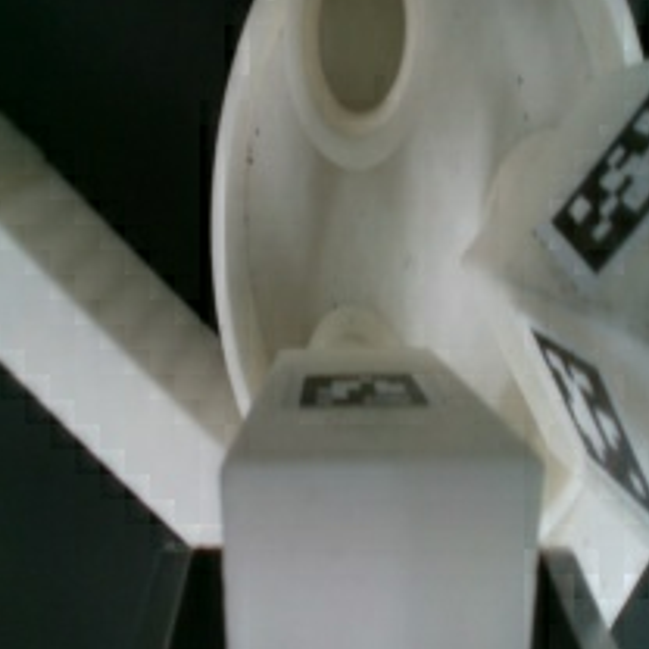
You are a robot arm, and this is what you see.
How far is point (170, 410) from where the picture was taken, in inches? 5.1in
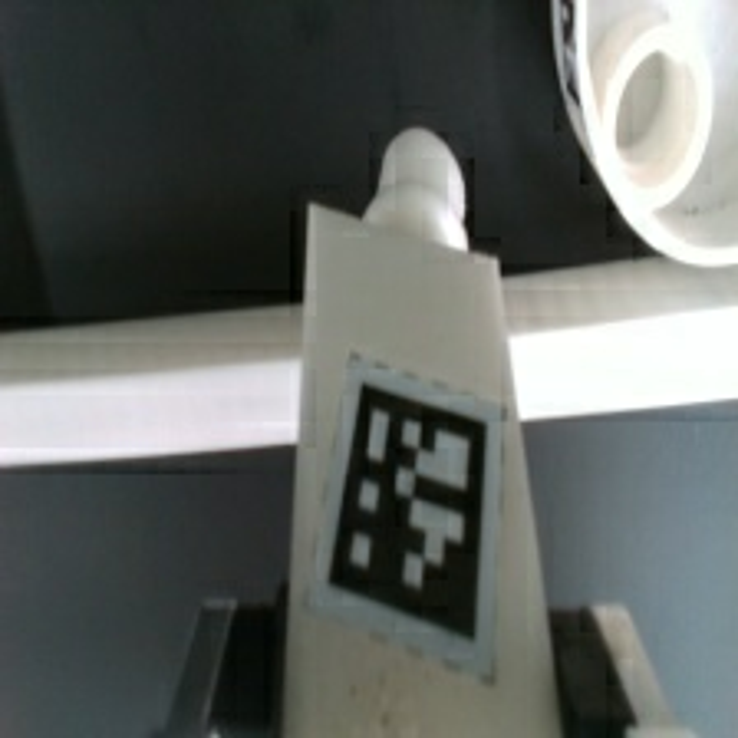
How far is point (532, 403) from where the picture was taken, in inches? 7.4in
